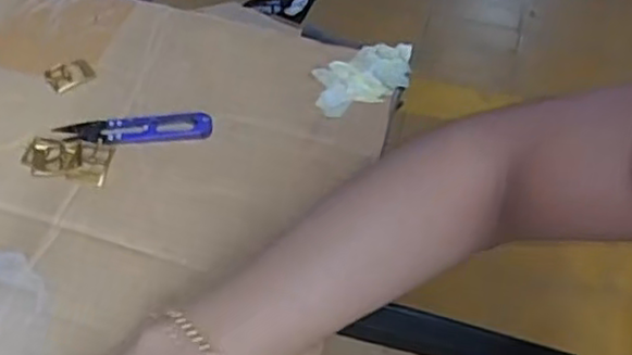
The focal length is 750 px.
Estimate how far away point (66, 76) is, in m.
0.520
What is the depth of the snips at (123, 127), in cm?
49.1
